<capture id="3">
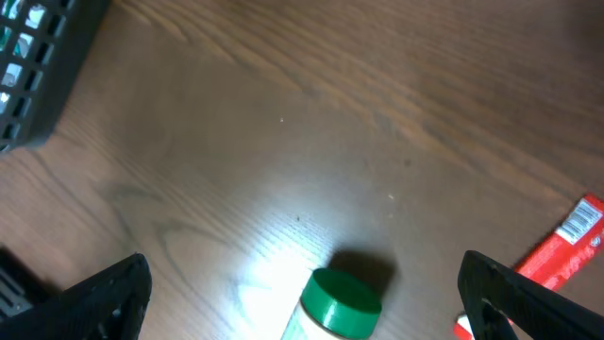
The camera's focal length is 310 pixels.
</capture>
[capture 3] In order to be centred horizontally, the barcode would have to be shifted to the left.
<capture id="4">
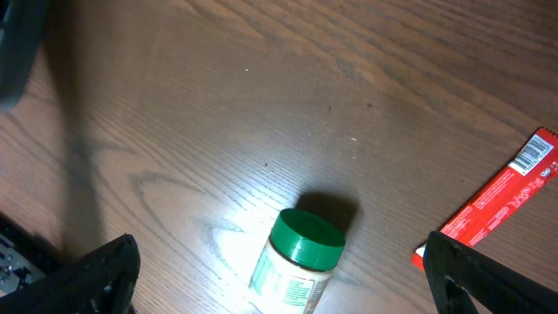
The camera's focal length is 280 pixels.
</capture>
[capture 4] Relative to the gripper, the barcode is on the right.
